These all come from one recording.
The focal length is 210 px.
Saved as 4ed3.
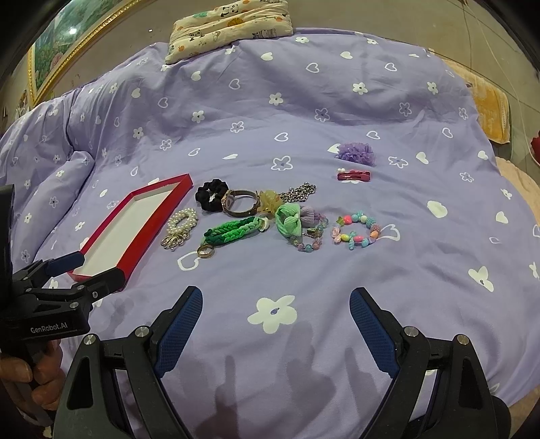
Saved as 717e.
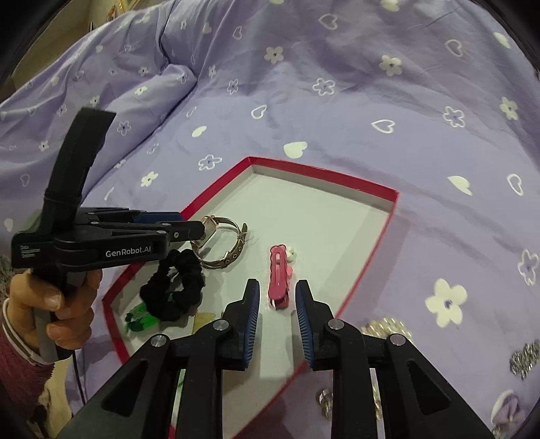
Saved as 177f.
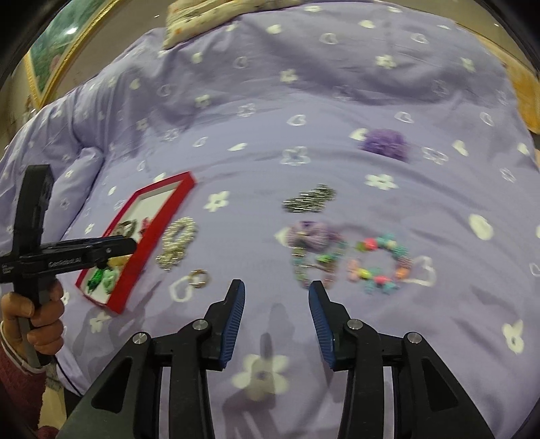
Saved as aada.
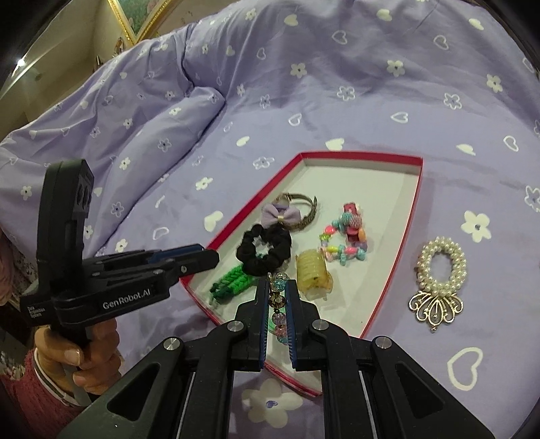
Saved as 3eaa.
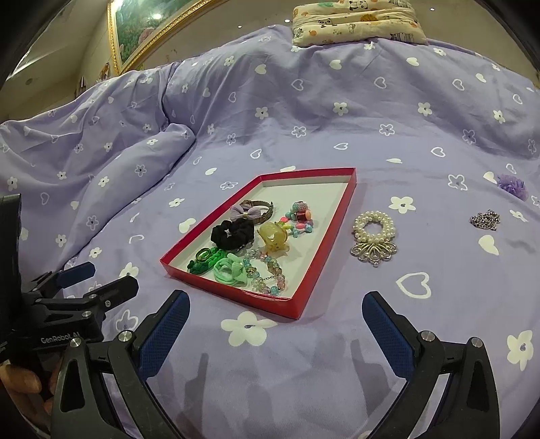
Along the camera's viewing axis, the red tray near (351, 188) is 309mm out.
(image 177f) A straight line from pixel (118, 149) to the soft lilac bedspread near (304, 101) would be 687mm long.
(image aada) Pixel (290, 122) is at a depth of 442mm.
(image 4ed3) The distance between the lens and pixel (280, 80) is 486mm.
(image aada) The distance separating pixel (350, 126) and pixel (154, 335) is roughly 468mm.
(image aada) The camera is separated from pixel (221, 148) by 520mm.
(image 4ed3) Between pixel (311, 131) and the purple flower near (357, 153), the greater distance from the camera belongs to pixel (311, 131).
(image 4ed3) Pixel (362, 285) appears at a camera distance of 181mm.
